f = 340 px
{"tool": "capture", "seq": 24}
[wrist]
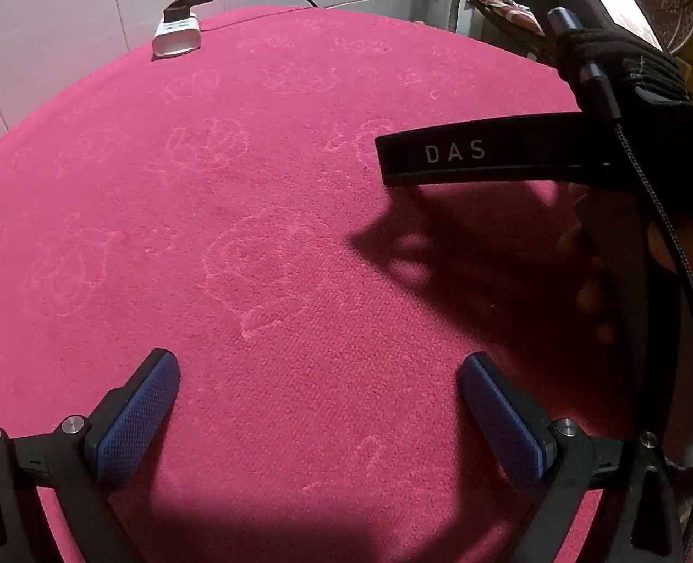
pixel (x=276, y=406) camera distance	0.10 metres.
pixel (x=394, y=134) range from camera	0.11 metres.
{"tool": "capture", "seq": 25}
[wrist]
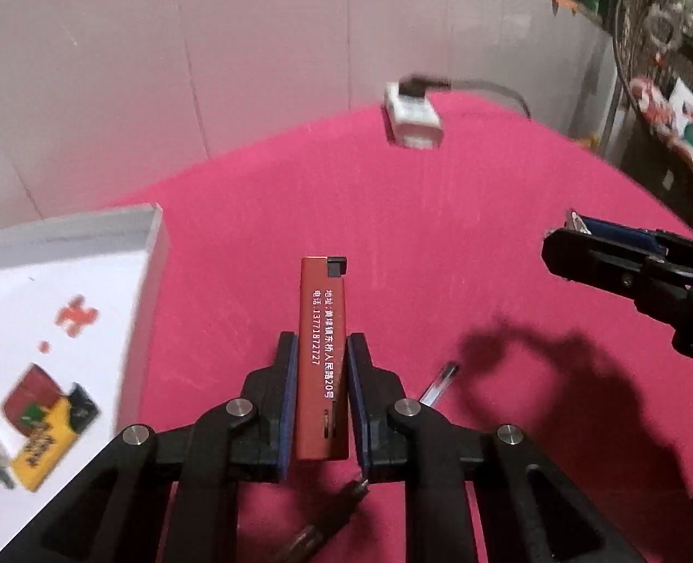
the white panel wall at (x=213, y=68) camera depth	0.26 metres.
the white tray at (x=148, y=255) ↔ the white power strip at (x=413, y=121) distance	0.28 metres.
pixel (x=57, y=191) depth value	0.23 metres.
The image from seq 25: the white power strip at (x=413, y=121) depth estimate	0.32 metres.
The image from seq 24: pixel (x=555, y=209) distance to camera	0.17 metres.
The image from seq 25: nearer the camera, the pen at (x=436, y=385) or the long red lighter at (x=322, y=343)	The long red lighter.
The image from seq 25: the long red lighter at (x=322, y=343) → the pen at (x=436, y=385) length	0.09 metres.
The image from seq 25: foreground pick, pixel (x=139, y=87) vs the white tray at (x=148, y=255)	The white tray at (x=148, y=255).
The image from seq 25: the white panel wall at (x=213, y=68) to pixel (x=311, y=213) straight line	0.18 metres.
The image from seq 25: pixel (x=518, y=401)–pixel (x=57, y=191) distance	0.41 metres.
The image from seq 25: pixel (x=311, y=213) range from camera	0.27 metres.
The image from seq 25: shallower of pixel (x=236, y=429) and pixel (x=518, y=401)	Pixel (x=236, y=429).
